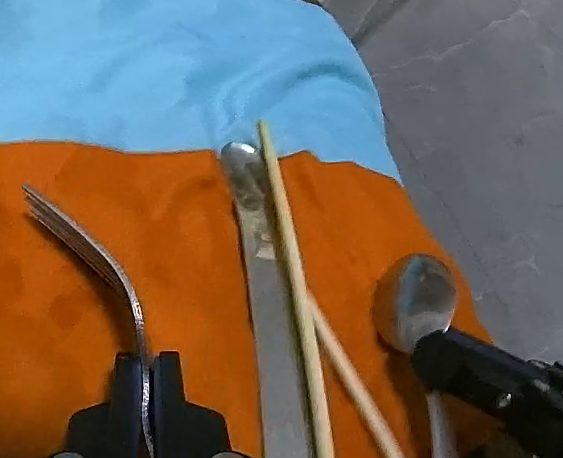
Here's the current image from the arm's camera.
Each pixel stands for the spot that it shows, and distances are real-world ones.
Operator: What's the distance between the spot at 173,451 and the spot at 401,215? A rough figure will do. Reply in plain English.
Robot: Roughly 21 cm in a straight line.
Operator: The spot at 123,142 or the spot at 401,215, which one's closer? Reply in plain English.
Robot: It looks like the spot at 123,142 is nearer.
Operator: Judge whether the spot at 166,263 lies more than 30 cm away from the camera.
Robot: No
